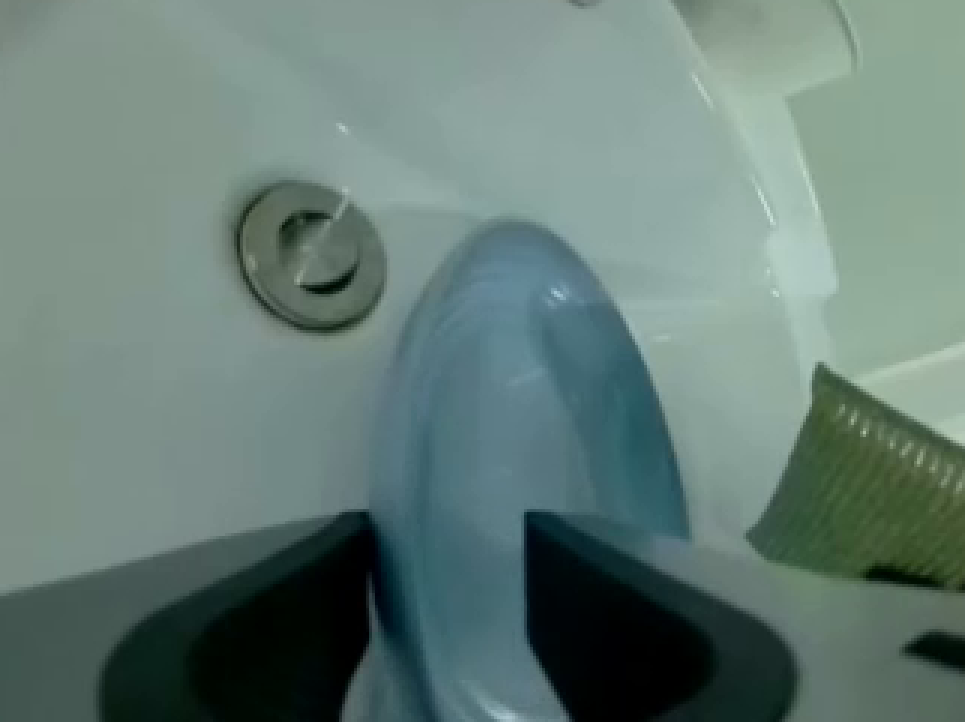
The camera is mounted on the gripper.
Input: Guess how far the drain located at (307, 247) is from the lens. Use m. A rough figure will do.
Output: roughly 0.17 metres
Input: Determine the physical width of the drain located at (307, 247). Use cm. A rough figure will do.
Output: roughly 6 centimetres
